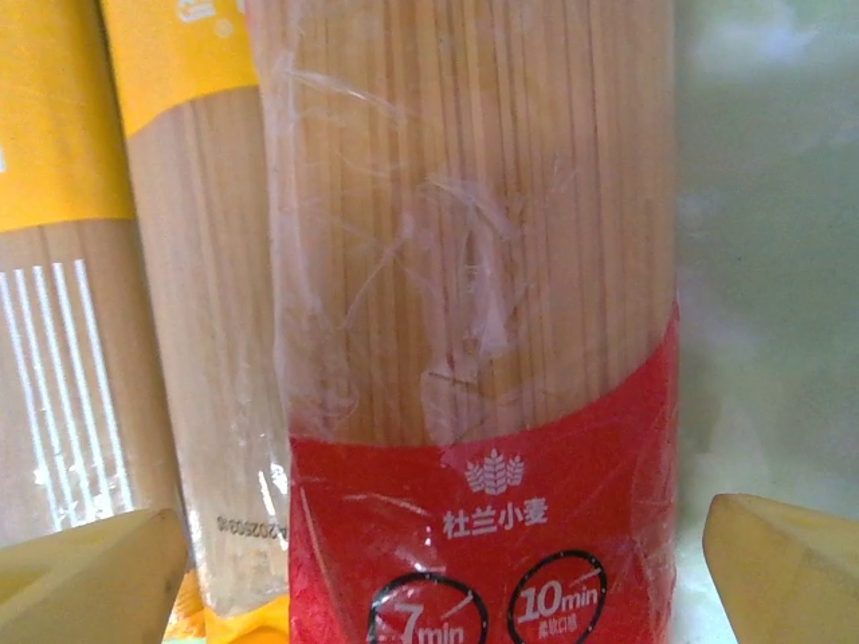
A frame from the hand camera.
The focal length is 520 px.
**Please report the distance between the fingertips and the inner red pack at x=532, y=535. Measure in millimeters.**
16

